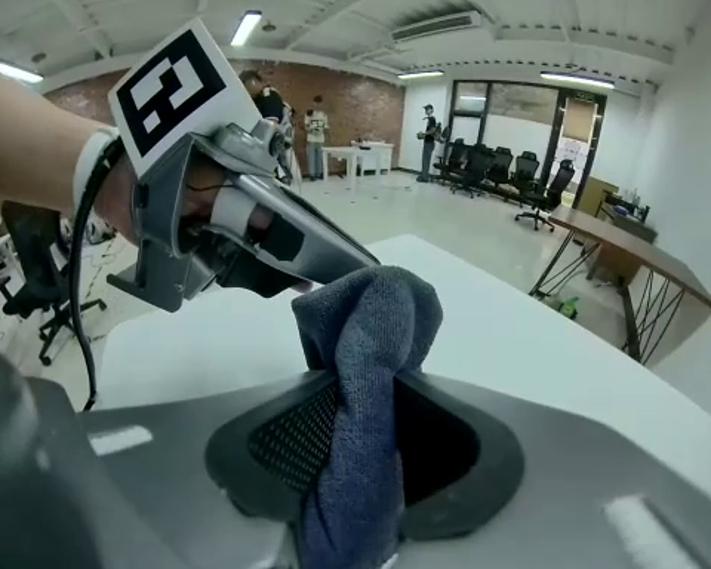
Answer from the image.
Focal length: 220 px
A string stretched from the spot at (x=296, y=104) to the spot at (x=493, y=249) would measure 4.39 m.
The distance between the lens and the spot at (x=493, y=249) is 2.15 m.
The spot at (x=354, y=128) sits 4.45 m from the camera.
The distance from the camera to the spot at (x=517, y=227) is 2.69 m.
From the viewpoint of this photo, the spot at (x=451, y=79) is 3.60 m away.
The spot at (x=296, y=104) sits 3.57 m from the camera.
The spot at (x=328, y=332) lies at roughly 0.11 m from the camera.
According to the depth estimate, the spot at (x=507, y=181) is 3.76 m from the camera.
